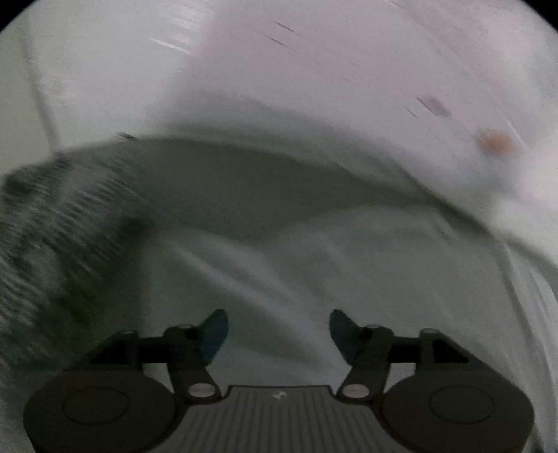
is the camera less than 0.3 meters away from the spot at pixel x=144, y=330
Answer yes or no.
Yes
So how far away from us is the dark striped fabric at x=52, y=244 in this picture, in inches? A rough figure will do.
6 inches
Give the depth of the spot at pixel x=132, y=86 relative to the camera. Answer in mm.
322 millimeters
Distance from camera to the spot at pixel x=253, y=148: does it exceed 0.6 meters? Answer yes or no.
No
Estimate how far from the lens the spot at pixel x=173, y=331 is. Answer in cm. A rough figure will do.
9 centimeters
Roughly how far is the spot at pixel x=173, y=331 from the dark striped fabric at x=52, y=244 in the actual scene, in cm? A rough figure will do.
17 centimeters
